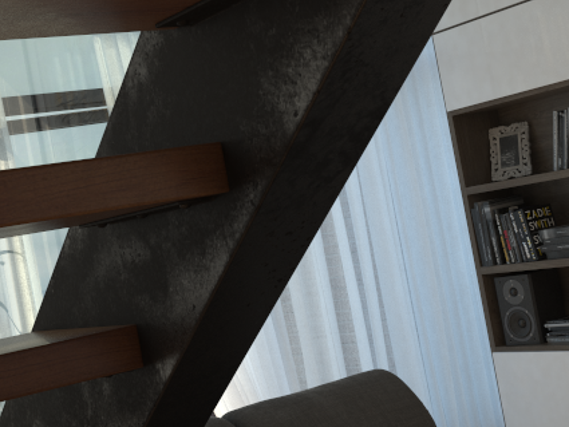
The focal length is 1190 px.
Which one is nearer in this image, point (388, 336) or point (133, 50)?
point (133, 50)

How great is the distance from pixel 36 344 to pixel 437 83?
5076 mm

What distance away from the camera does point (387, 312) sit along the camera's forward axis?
5949 mm

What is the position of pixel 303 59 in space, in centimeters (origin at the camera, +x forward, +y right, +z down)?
(104, 2, -13)

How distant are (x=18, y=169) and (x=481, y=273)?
4.90 m

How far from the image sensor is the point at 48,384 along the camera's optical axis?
130cm

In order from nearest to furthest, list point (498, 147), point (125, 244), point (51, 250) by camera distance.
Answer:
point (125, 244)
point (51, 250)
point (498, 147)

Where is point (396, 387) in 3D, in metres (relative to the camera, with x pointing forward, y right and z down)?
(3.88, 0.37, 0.57)

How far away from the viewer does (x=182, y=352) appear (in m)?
1.29

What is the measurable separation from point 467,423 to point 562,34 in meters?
2.09

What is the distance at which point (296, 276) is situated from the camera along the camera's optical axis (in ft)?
18.3

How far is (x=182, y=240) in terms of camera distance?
1.26m

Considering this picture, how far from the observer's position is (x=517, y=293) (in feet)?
18.6

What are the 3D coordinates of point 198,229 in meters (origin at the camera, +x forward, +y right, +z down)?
(1.23, -0.09, 0.02)

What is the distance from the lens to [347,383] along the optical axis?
386cm

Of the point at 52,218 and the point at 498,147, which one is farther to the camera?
the point at 498,147

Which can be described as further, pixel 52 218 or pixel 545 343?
pixel 545 343

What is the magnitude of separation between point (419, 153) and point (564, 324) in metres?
1.23

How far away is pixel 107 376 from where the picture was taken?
1.40m

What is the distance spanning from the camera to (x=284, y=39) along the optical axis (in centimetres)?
105

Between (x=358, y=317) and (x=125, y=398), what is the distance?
4.35 m

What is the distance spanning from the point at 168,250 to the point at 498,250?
4540mm

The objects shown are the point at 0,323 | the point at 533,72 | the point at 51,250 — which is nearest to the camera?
the point at 51,250
